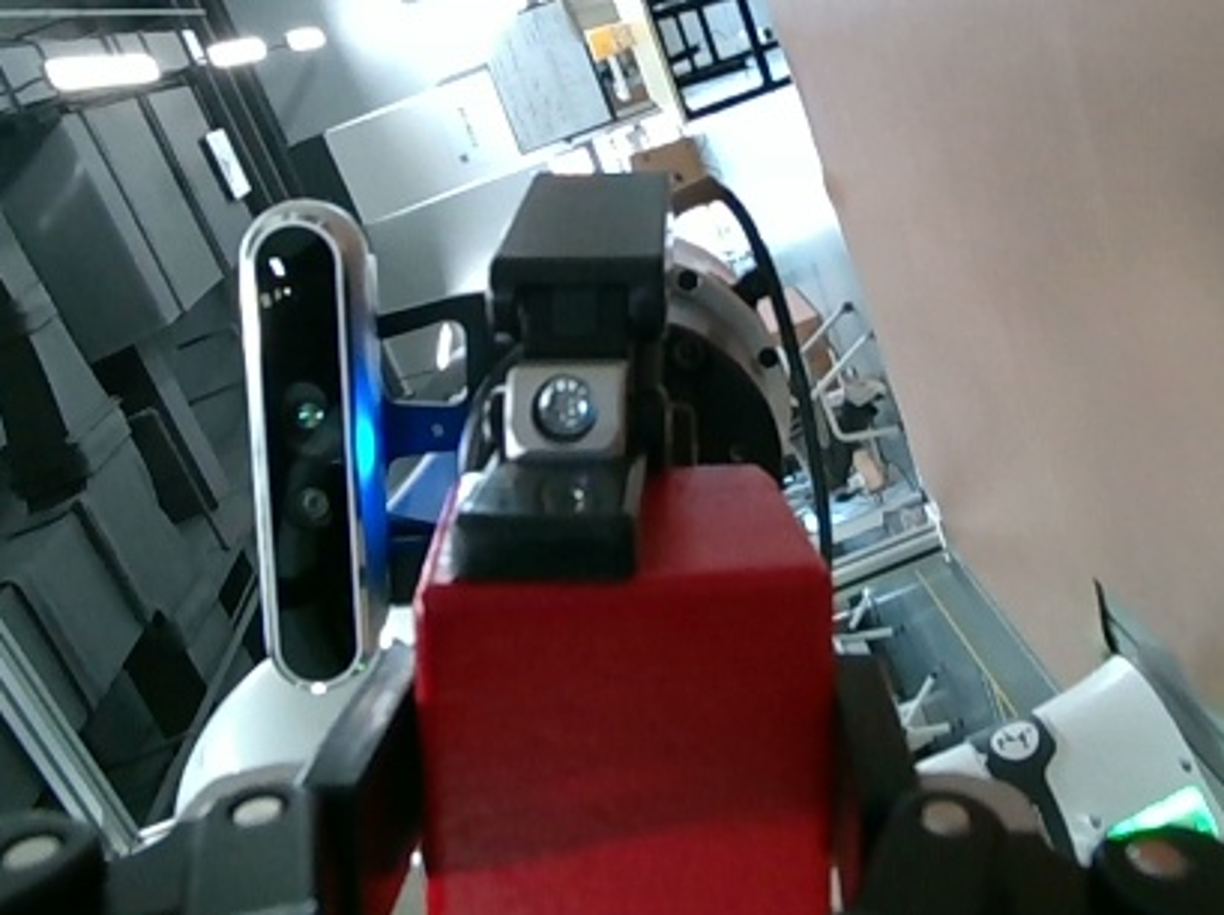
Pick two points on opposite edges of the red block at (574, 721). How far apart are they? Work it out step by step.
Actual size ≈ 5.0 cm
Edge pixels: (421, 728), (833, 711)
Size in pixels = sqrt((833 - 421)^2 + (728 - 711)^2) = 412 px
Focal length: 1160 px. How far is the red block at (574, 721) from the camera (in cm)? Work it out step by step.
Distance from the camera = focal length * actual size / size in pixels = 1160 * 5.0 / 412 = 14.1 cm
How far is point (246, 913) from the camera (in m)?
0.100
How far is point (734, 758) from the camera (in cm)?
14.0
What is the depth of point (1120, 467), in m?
0.781
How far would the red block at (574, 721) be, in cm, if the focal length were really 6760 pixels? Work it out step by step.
Distance from the camera = focal length * actual size / size in pixels = 6760 * 5.0 / 412 = 82.0 cm
